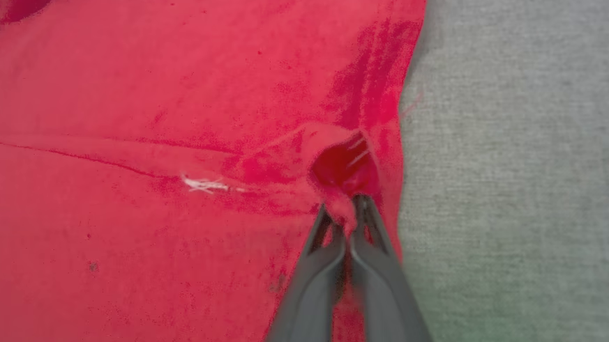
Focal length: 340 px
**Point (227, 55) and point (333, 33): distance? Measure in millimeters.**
That's roughly 52mm.

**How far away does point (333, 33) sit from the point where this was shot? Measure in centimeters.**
The camera is 14.9cm from point (333, 33).

